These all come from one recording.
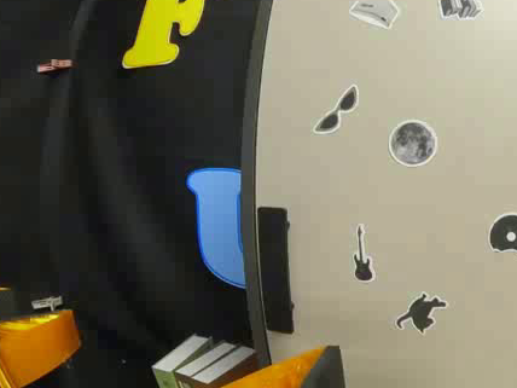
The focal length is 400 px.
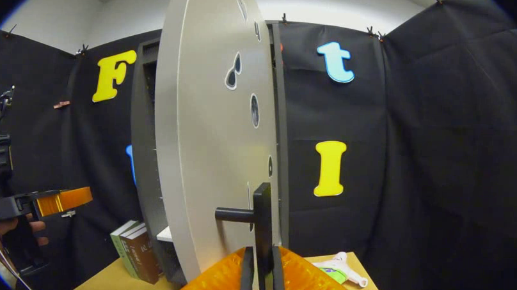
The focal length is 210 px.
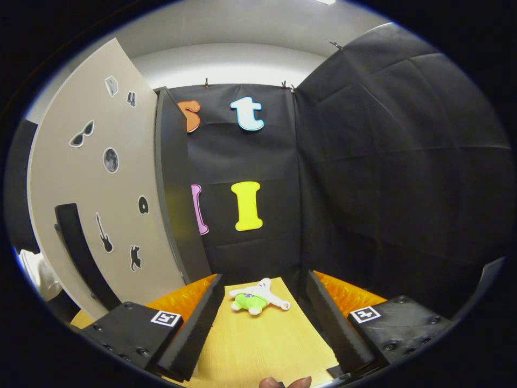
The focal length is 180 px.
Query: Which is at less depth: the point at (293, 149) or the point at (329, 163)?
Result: The point at (329, 163)
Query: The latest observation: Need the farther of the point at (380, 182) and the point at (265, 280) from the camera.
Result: The point at (265, 280)
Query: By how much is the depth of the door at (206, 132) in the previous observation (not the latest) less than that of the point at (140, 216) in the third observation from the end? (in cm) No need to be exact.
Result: 92 cm
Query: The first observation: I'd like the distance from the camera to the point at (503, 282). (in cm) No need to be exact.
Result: 30 cm
